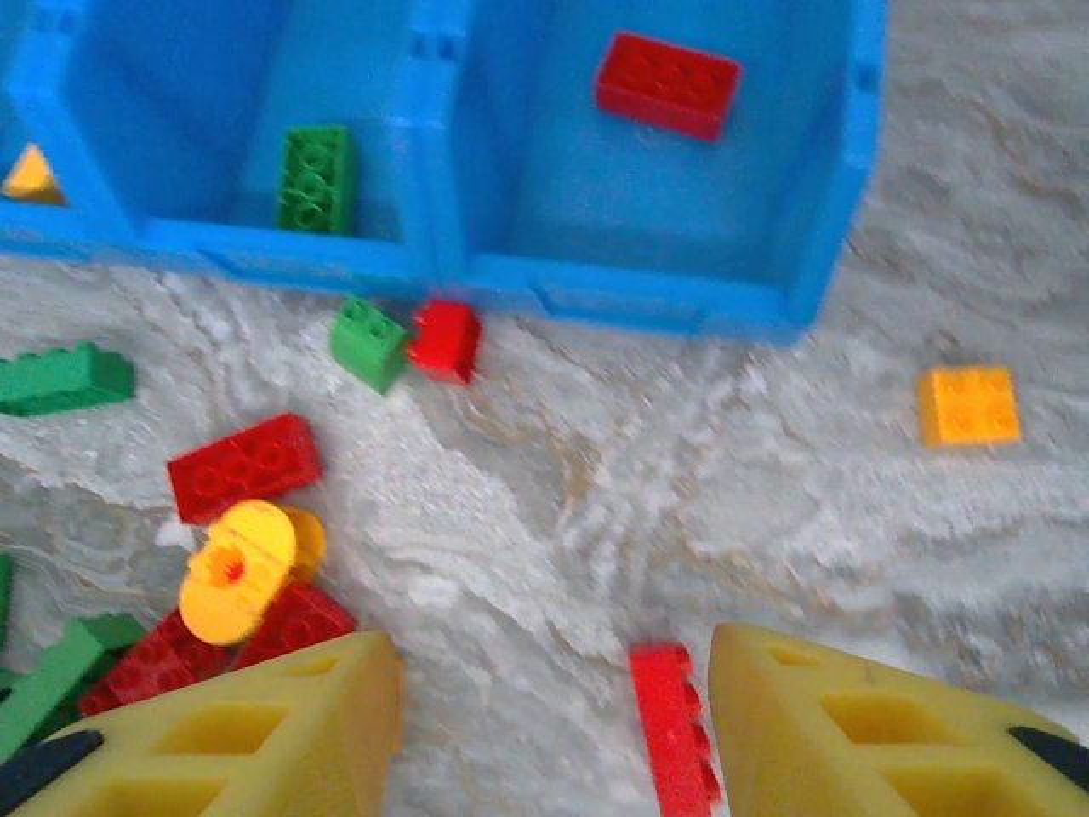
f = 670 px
Turned a quarter turn counterclockwise, would the long green brick seen at x=43, y=698 sit above the small green brick seen at x=368, y=344 in the picture? No.
Which direction, right or left, is a sideways-moving arm going if it passes over the red lego seen at x=655, y=84 before the small green brick seen at x=368, y=344? Left.
Suppose the long green brick seen at x=43, y=698 and the red lego seen at x=655, y=84 swapped positions. From the camera's view, which side of the long green brick seen at x=43, y=698 would the red lego seen at x=655, y=84 sit on, right or left? Left.
Treating the image as a 2D array with row 0 at the bottom, is the small green brick seen at x=368, y=344 in a lower-numbered row than the red lego seen at x=655, y=84? Yes.
